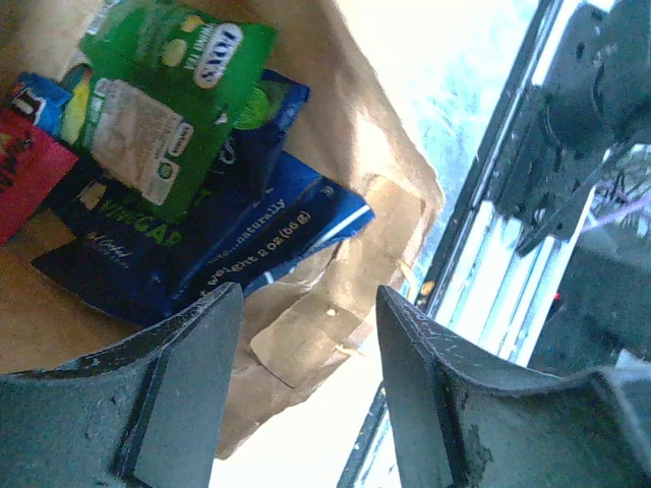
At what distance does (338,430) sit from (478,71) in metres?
0.324

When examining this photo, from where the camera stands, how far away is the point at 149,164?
10.12 inches

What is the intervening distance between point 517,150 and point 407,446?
306 mm

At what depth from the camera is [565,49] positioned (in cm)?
32.0

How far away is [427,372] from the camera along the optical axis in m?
0.077

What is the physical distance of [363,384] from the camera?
0.325 meters

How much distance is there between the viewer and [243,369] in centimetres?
22.1

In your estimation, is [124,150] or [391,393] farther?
[124,150]

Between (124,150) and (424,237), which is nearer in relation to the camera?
(424,237)

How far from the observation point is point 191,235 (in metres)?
0.246

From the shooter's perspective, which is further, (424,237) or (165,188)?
(165,188)

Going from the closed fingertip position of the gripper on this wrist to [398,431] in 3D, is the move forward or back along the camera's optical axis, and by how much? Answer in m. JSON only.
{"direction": "back", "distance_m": 0.041}

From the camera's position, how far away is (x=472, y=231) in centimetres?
33.4

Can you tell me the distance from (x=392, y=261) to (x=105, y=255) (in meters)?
0.177

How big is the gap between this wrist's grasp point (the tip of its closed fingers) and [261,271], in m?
0.090

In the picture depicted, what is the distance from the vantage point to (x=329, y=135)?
0.811 ft

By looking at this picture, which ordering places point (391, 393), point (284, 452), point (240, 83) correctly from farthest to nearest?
1. point (284, 452)
2. point (240, 83)
3. point (391, 393)

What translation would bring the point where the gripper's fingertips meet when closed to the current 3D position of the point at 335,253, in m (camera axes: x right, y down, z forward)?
(0.006, -0.014, 0.110)

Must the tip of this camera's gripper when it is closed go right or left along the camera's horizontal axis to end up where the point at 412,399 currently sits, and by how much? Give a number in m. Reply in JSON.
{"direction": "right", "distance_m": 0.019}

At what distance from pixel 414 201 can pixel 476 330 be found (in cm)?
16.4

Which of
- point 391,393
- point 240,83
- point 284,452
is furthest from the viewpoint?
point 284,452

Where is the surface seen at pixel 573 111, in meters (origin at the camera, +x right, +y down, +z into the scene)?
(0.185, -0.101, 0.293)

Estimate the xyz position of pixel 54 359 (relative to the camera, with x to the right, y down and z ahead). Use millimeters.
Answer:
(-139, 58, 203)

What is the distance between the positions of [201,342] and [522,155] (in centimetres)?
31.9

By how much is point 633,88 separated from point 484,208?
0.130 metres

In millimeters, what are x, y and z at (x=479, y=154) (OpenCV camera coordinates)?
(132, -79, 337)

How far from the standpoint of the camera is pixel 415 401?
8.7 centimetres
